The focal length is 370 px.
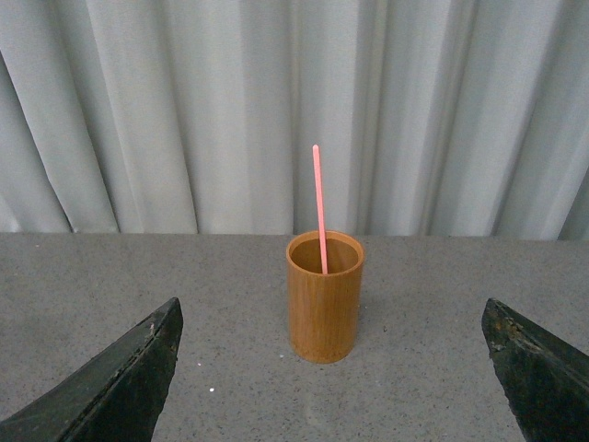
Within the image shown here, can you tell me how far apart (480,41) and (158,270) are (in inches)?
23.34

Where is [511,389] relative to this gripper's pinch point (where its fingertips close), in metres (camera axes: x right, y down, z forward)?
(0.045, 0.017, -0.012)

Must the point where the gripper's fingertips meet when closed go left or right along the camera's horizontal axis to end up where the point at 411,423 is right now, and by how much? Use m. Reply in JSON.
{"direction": "right", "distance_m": 0.107}

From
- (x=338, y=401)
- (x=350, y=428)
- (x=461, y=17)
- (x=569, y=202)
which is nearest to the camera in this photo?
(x=350, y=428)

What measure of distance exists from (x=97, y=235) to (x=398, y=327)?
532mm

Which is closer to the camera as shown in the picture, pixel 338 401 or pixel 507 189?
pixel 338 401

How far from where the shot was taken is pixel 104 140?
589 mm

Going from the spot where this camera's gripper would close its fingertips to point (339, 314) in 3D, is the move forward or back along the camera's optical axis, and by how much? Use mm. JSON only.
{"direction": "forward", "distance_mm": 277}

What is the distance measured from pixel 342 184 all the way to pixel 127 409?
0.56 meters

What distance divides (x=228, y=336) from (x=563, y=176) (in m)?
0.58

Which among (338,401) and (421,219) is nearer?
(338,401)

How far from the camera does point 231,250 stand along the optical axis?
61.2 cm

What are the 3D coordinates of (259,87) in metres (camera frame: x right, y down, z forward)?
(-0.051, -0.194, 0.517)

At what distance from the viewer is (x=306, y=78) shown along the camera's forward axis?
55.4 cm

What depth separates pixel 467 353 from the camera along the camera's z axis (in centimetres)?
42.6

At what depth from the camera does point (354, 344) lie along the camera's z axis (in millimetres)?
438

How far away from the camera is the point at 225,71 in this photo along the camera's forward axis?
1.694 ft

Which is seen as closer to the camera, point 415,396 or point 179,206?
point 415,396

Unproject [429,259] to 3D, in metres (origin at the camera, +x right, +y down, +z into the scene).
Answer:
(0.217, 0.054, 0.591)

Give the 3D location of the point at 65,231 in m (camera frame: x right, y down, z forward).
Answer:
(-0.418, 0.011, 0.663)

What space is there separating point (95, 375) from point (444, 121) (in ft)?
2.05

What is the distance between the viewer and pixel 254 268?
56.8cm

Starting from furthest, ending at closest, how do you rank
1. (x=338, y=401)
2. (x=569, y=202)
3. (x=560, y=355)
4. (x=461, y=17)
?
(x=569, y=202)
(x=461, y=17)
(x=338, y=401)
(x=560, y=355)

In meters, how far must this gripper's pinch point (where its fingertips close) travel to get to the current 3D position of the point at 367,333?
0.38

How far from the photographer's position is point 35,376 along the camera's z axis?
1.331 feet

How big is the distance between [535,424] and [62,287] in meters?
0.60

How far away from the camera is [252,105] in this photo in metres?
0.53
